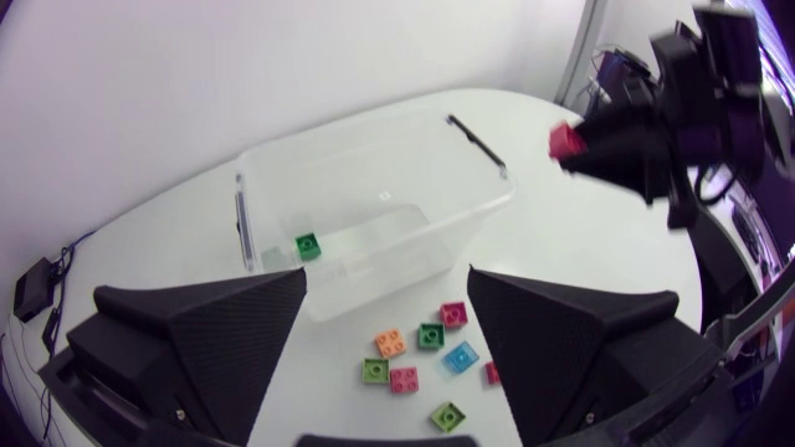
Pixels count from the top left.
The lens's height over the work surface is 37.5 cm.
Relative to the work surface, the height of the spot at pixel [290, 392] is 0.0 cm.
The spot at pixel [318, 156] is 14.5 cm above the work surface.
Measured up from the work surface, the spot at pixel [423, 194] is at 2.0 cm.
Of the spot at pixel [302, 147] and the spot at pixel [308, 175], the spot at pixel [308, 175] is lower.
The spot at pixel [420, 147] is 11.5 cm above the work surface.
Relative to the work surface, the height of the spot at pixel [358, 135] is 16.0 cm.
